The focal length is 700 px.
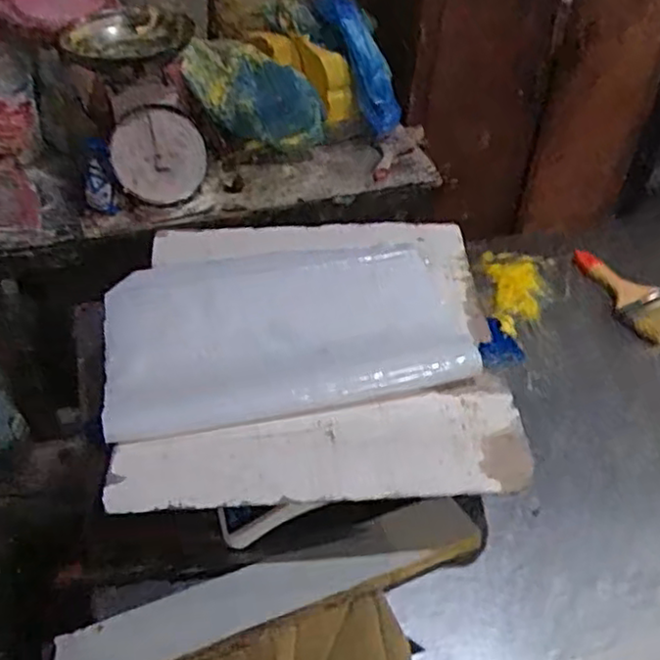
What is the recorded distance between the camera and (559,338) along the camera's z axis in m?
1.032

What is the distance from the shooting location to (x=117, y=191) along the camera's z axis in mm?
1397

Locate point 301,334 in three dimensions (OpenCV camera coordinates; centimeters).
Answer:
(-3.4, 0.5, 83.5)

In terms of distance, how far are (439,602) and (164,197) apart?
97.1 cm

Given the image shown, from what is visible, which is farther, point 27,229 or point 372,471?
point 27,229

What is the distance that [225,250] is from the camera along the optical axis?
0.922 metres

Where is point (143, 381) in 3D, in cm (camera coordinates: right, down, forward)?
(-20.9, 5.8, 78.6)

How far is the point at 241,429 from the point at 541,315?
530mm

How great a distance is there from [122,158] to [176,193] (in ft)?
0.396

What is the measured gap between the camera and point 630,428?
92.8 centimetres

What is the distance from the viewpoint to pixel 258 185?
4.886 ft

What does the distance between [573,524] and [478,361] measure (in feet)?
0.744

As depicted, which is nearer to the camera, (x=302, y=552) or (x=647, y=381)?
(x=302, y=552)

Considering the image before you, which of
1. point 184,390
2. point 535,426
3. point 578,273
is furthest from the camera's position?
point 578,273

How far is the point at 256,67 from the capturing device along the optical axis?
146.8 centimetres

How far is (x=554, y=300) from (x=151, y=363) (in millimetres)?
611

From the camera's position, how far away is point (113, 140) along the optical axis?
4.394 ft

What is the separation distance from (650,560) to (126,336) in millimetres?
652

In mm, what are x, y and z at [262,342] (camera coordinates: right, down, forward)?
(-79, 14, 828)

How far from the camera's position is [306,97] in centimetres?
160.9

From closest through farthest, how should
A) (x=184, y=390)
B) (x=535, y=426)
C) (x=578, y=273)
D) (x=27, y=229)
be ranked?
1. (x=184, y=390)
2. (x=535, y=426)
3. (x=578, y=273)
4. (x=27, y=229)

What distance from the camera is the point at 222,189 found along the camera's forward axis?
1.485 metres

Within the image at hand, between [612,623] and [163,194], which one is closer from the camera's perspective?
[612,623]
